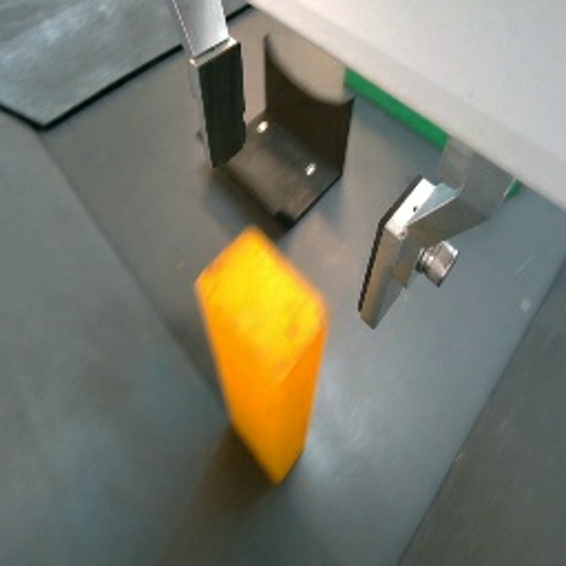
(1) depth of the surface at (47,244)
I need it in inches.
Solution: 11.1 in.
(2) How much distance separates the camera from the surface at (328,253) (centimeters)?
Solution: 34.0 cm.
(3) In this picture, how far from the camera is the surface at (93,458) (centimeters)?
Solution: 18.3 cm.
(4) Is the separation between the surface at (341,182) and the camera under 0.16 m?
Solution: No.
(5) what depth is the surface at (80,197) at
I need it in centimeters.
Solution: 37.4 cm.
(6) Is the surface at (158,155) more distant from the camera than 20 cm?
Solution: Yes.
